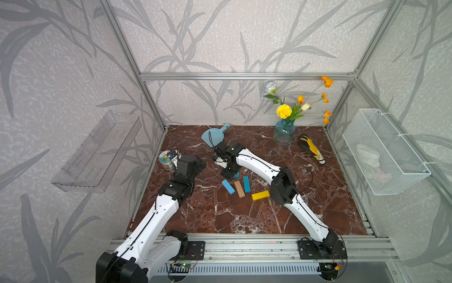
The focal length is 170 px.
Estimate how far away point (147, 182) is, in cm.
97.2
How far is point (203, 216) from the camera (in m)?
0.849
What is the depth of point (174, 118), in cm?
122.0
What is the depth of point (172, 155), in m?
0.697
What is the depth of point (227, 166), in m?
0.837
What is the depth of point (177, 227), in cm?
82.1
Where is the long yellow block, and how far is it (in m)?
(256, 196), 0.911 m
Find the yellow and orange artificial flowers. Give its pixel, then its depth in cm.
(288, 108), 88.7 cm
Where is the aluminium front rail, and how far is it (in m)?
(251, 248), 0.767 m
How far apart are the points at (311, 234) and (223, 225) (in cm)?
38.8
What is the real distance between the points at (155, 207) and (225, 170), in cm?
41.2
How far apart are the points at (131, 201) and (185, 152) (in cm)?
38.1
